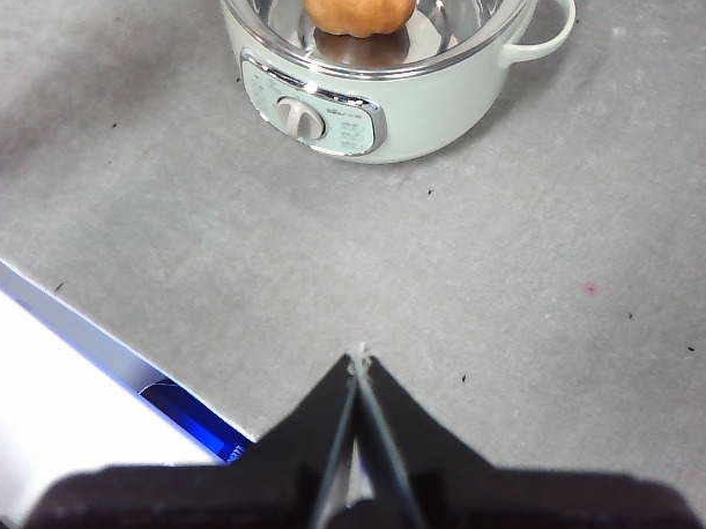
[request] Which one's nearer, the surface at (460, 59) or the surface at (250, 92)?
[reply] Of the surface at (460, 59) and the surface at (250, 92), the shallower in depth is the surface at (460, 59).
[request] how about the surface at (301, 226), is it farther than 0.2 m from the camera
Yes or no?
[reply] yes
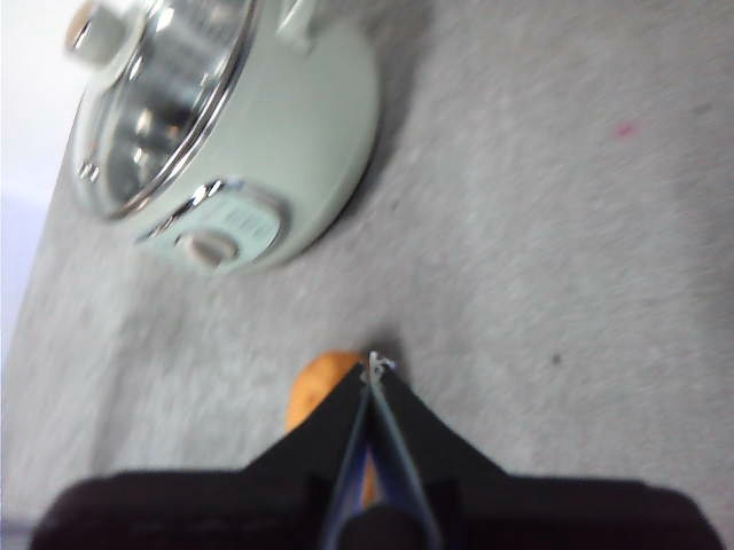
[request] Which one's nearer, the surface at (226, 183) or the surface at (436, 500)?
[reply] Of the surface at (226, 183) and the surface at (436, 500), the shallower in depth is the surface at (436, 500).
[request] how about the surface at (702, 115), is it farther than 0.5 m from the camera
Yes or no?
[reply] no
